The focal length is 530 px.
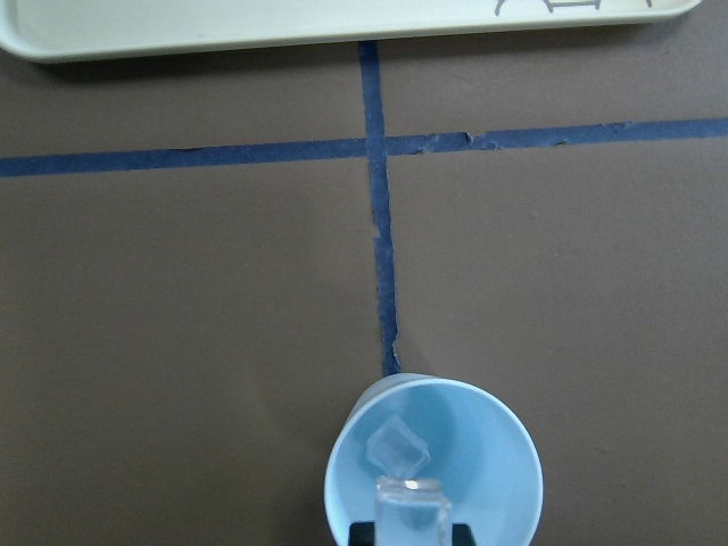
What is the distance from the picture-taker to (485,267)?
0.889 feet

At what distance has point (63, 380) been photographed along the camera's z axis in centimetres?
26.0

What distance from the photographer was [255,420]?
0.862ft

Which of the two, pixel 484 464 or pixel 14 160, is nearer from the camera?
pixel 484 464

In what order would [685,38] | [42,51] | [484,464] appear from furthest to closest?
[685,38], [42,51], [484,464]

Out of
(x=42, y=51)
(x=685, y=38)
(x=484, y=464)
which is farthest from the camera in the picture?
(x=685, y=38)

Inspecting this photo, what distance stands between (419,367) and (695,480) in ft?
0.508

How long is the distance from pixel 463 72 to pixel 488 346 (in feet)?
0.470

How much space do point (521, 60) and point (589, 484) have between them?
0.222m

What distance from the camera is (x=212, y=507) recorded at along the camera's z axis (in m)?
0.260

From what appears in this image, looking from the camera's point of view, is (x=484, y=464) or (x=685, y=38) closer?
(x=484, y=464)

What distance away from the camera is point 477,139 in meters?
0.274

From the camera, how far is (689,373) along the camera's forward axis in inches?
10.74

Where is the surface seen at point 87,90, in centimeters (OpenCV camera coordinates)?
(-14.1, -9.2, 26.6)

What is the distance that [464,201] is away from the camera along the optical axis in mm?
272

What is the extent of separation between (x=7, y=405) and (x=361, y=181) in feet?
0.681

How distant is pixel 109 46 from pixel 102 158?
5.5 centimetres

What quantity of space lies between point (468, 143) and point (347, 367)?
0.430ft

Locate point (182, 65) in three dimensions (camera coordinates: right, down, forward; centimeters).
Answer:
(-9.4, -10.5, 26.9)

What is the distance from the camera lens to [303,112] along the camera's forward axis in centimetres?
27.1

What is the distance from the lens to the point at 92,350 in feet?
0.857

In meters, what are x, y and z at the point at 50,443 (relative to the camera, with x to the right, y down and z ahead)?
(-0.155, 0.085, 0.258)
